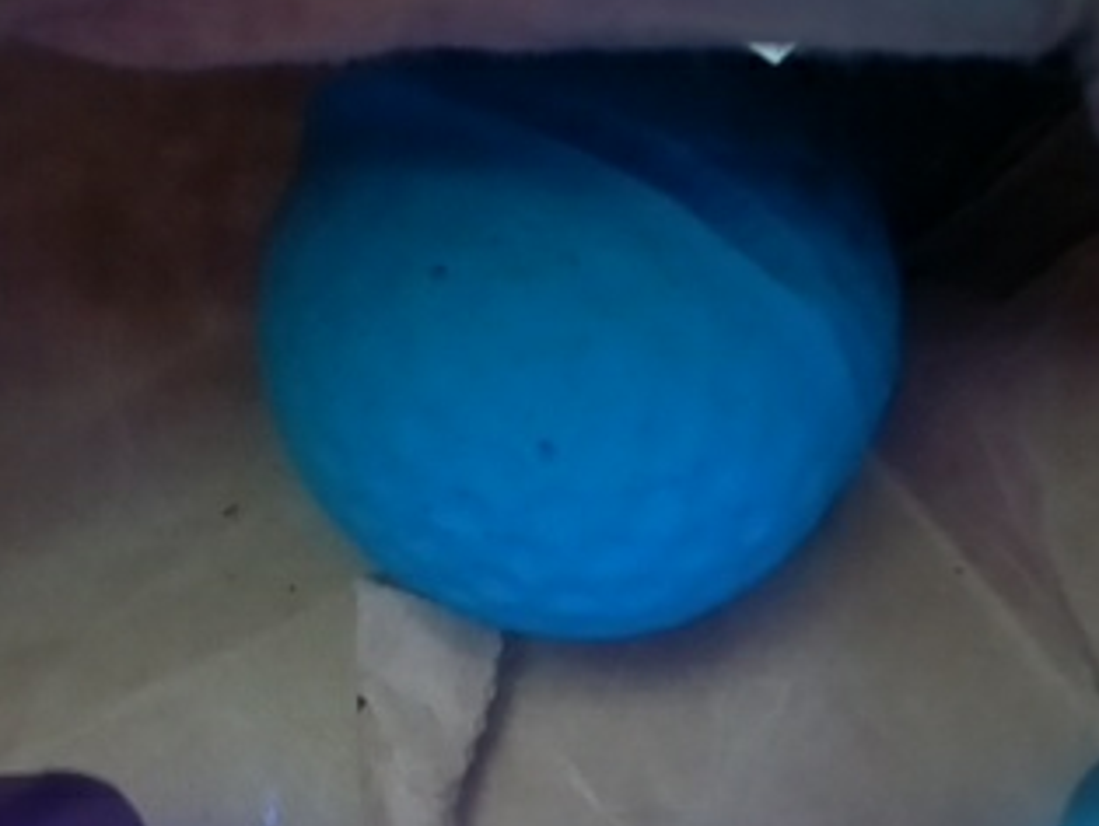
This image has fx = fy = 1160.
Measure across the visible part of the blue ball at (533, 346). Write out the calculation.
Real size ≈ 3.9 cm
Edge pixels: (260, 346), (897, 346)
Apparent size = 897 - 260 = 637 px
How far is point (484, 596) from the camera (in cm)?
7.0
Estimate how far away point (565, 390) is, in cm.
6.3
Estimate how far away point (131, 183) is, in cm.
8.1
